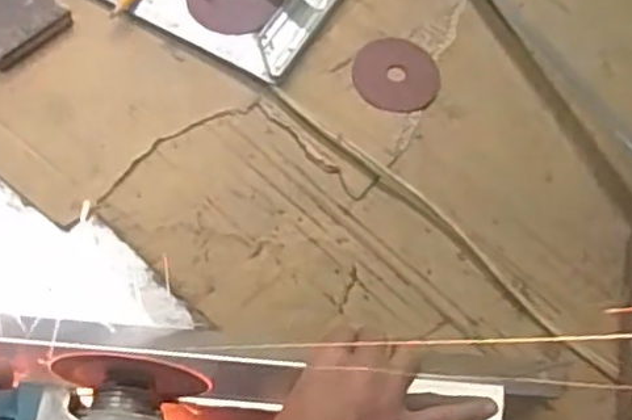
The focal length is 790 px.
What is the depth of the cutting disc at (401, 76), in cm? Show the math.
Edges: (350, 75), (440, 75)
Physical size ≈ 7.5 cm
Size in the image = 440 − 350 = 90 px
Depth = focal length × physical size ÷ size in the image = 790 × 7.5 ÷ 90 = 65.8 cm
